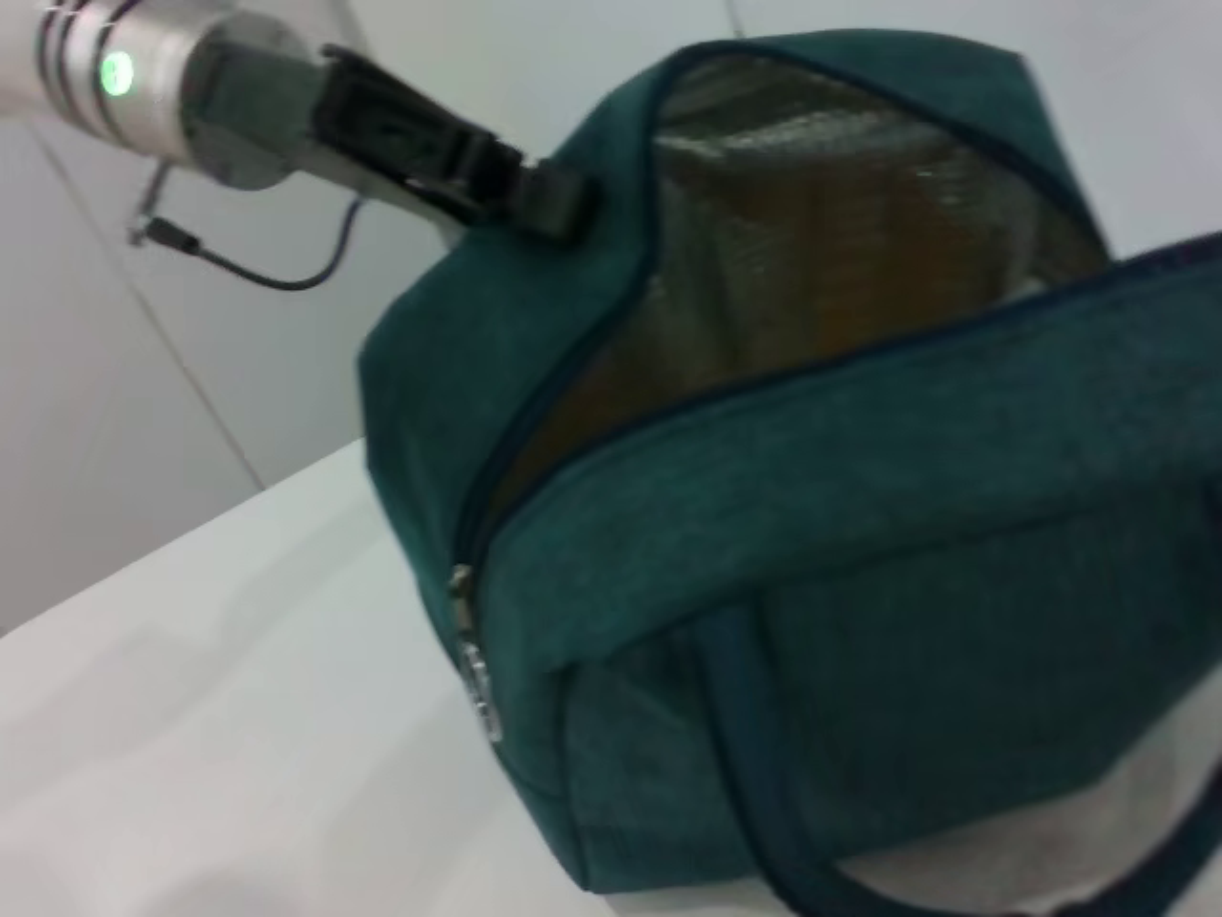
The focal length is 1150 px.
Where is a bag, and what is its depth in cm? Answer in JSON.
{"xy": [799, 488], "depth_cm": 24.9}
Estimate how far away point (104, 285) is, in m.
1.37
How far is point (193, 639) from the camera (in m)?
0.63
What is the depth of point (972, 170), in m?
0.32
